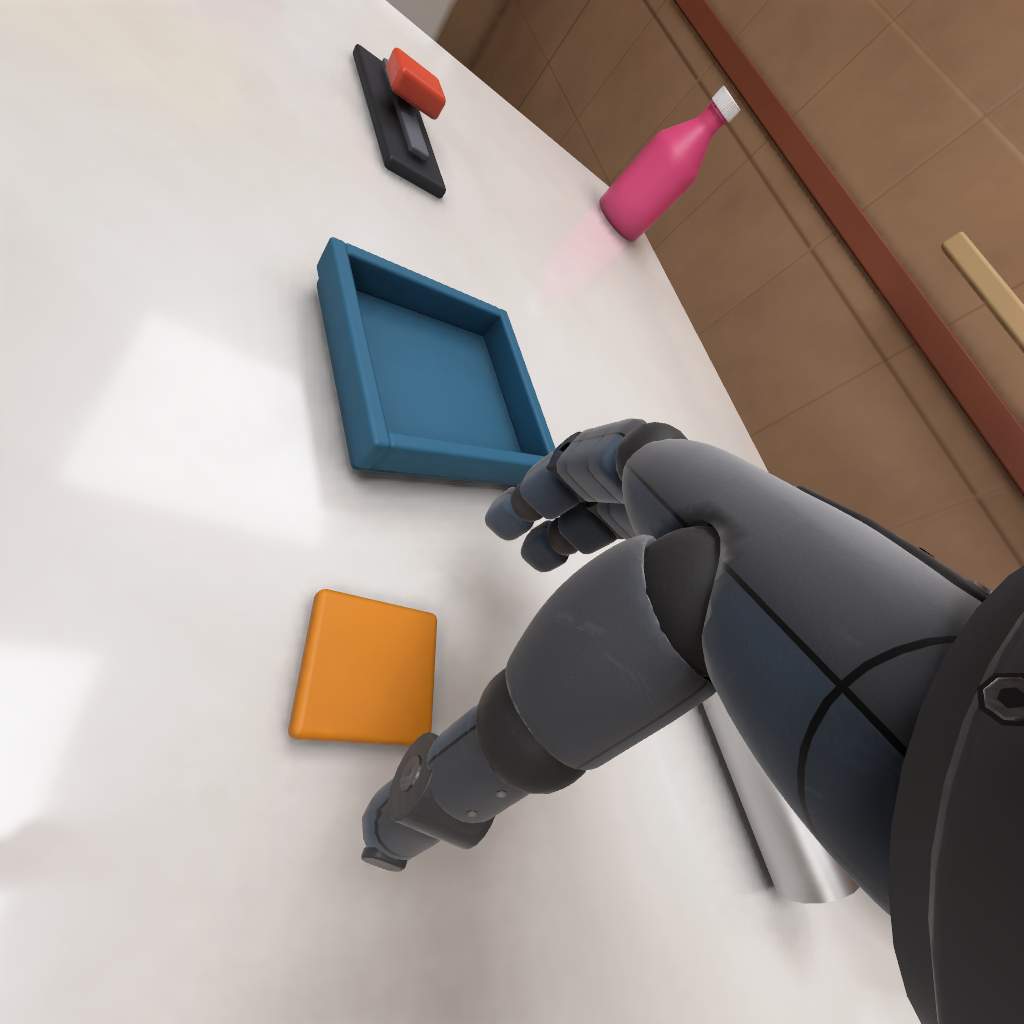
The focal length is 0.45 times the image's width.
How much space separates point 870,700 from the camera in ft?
0.146

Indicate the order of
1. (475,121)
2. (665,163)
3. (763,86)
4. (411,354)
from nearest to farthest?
1. (411,354)
2. (475,121)
3. (665,163)
4. (763,86)

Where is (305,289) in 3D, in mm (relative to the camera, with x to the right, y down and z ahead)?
(-104, -112, 244)

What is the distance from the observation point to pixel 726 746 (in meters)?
0.281

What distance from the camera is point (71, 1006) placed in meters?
0.105

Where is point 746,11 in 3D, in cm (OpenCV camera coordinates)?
(56.2, -119.9, 115.8)

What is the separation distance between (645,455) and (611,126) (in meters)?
1.773

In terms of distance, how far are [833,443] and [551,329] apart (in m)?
0.871

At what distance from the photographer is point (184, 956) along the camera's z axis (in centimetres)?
11.9

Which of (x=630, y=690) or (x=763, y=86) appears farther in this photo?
(x=763, y=86)

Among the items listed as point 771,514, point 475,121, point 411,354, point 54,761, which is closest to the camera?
point 771,514

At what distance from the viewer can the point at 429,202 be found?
366 mm

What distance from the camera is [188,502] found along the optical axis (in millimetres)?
165

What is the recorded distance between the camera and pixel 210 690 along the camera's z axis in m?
0.146

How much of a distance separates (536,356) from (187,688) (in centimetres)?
30.4

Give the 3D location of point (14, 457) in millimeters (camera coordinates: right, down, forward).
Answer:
(-144, -16, 140)

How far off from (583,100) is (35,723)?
1.972 m

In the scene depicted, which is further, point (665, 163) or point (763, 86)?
point (763, 86)

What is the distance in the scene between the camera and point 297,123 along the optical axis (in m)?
0.302

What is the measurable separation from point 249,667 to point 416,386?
0.153 m

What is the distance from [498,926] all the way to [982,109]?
1.377m

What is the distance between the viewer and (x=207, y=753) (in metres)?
0.139

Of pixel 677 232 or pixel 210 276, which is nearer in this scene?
pixel 210 276
